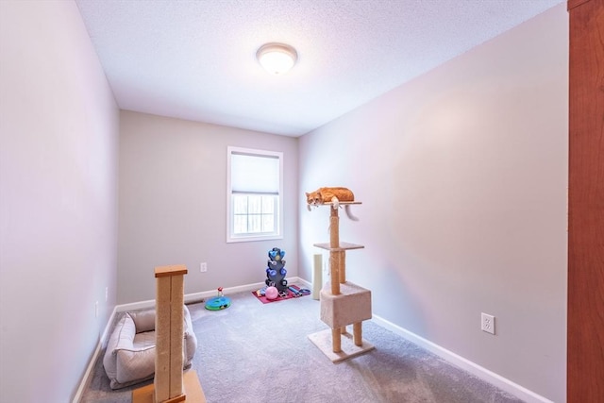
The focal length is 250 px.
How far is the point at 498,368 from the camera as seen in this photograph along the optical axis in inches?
69.0

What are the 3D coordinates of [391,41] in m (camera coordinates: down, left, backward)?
(-1.17, -0.65, -1.85)

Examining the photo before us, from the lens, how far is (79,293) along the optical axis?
1633mm

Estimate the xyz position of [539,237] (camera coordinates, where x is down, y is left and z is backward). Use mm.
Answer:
(225, -1486, -1583)

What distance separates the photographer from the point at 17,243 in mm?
928

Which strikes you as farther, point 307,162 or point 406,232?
point 307,162

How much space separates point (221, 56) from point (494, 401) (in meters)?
3.09

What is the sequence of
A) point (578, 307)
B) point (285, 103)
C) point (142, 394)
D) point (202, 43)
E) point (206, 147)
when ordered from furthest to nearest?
point (206, 147) > point (285, 103) > point (202, 43) > point (142, 394) > point (578, 307)

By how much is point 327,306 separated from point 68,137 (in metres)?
2.11

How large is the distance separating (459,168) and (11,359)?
2.67 metres

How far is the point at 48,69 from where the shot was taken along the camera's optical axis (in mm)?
1172

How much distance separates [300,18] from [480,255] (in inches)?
81.7

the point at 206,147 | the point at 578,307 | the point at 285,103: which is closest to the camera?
the point at 578,307

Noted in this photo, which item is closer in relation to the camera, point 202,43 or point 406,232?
point 202,43

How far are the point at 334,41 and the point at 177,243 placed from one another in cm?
296

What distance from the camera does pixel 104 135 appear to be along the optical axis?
2.31 metres

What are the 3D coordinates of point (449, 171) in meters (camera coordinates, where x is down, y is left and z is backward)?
(-0.25, -1.22, -2.08)

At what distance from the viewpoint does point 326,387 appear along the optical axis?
1761 millimetres

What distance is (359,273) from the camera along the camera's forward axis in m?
2.99

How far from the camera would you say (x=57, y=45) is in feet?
4.17

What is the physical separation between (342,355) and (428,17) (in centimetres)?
255

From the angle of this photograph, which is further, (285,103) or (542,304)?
(285,103)

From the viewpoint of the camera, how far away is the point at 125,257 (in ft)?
10.1
